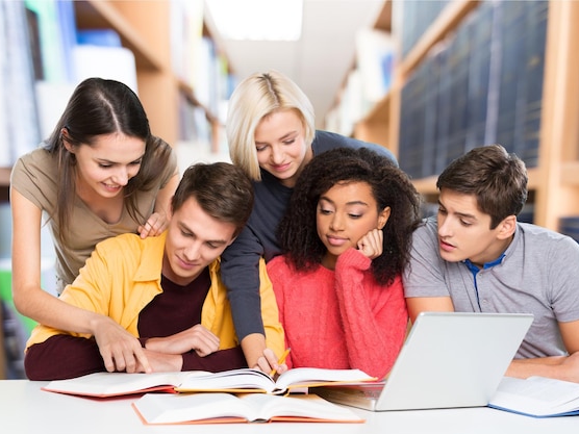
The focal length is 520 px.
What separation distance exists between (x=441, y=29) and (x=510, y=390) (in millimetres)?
1559

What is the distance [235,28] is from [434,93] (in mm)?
1961

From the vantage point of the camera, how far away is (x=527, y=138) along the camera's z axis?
4.45 feet

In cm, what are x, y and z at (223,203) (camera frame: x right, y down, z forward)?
(-14, -3, 110)

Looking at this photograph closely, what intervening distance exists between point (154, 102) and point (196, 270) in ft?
3.91

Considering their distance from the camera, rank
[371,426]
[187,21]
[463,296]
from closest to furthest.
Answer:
[371,426] < [463,296] < [187,21]

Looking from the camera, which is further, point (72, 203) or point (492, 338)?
point (72, 203)

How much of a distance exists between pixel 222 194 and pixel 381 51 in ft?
7.53

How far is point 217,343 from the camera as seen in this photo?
108 centimetres

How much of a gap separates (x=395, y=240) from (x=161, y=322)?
22.4 inches

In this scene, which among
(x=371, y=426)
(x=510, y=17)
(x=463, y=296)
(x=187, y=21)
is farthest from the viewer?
(x=187, y=21)

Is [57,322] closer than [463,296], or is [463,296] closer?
[57,322]

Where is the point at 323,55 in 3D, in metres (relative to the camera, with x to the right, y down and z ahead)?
(0.26, -1.24, 4.01)

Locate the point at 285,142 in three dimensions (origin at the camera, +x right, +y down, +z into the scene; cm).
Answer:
(-1, -18, 128)

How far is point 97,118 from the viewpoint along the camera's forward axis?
106cm

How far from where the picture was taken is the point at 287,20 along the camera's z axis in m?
3.35

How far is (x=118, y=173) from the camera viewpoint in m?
1.09

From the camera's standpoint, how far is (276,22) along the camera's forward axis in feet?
11.1

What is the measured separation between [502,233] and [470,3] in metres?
1.03

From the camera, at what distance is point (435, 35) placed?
210cm

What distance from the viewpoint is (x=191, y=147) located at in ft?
8.16

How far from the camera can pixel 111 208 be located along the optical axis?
1.30 meters

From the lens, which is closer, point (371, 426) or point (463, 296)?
point (371, 426)
